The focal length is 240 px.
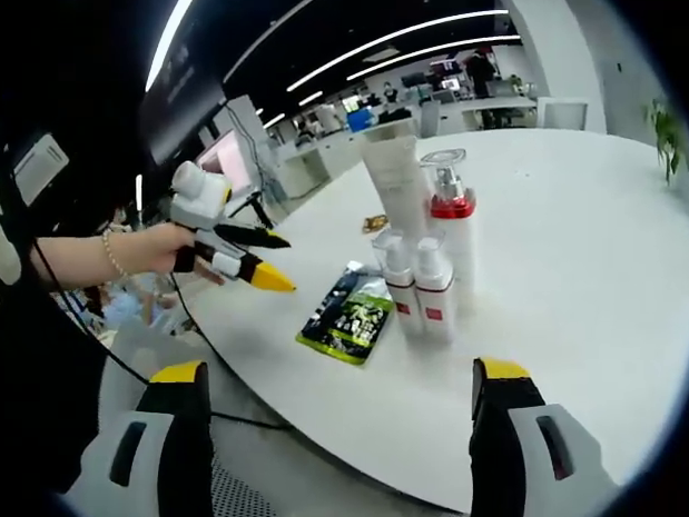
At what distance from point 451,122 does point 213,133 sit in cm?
201.2

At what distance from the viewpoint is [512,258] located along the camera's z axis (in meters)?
0.257

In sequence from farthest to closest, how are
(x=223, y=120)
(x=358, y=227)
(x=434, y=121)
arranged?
(x=223, y=120) → (x=434, y=121) → (x=358, y=227)

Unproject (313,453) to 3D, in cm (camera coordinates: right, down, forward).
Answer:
(-3.2, 20.7, 18.6)

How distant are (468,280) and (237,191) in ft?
2.669

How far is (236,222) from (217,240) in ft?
0.273

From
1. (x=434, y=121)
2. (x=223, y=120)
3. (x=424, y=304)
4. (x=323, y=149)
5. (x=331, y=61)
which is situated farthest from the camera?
(x=331, y=61)

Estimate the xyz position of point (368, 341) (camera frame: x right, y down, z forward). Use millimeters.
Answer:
(28, 95, 256)

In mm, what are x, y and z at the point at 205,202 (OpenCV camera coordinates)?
(-162, -66, 237)

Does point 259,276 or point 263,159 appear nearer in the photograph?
point 259,276

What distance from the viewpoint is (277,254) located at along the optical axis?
571 mm

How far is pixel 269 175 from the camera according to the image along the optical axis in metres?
3.625

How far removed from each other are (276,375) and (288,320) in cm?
9.6

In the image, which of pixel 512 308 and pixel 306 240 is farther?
pixel 306 240

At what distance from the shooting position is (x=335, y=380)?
233mm

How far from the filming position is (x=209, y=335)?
0.402 meters

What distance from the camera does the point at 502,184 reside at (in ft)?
1.346

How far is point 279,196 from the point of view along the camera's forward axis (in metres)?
3.832

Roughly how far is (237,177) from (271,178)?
3.227 metres

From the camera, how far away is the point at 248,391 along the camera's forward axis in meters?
0.270

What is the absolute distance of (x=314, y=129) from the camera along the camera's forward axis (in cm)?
438.8

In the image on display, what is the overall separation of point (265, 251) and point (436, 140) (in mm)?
853
